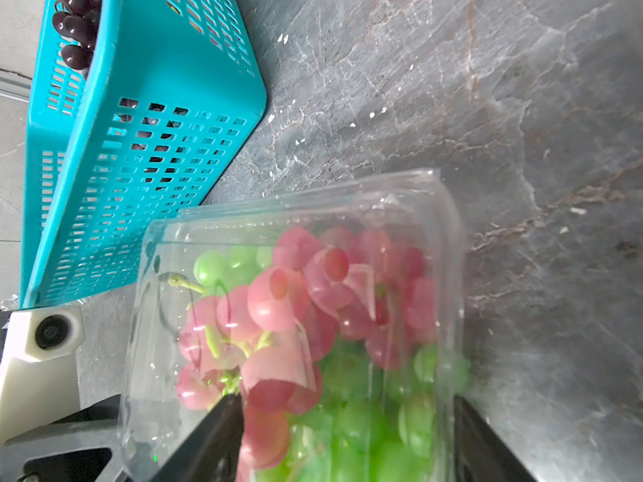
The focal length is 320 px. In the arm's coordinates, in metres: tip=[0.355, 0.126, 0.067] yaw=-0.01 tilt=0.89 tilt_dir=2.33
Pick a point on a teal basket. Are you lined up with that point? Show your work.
Teal basket: at (137, 136)
Spot straight below the gripper: (349, 410)
Gap right in the image ≈ -0.140 m
Gap up in the image ≈ 0.111 m
Image right, in the arm's axes = (cos(yaw), sin(yaw)) = (cos(-0.01), sin(-0.01)) = (1.000, -0.010)
Image up, in the arm's axes = (-sin(yaw), cos(yaw)) = (0.010, 1.000)
Move = gap right × image right + gap up × image up = -0.140 × (1.000, -0.010) + 0.111 × (0.010, 1.000) = (-0.139, 0.112) m
New position = tip + move = (0.355, 0.126) + (-0.139, 0.112) = (0.216, 0.238) m
Length of the move = √((-0.139)² + 0.112²) = 0.179 m
Lined up (within 0.02 m)? 0.179 ≥ 0.02, so no
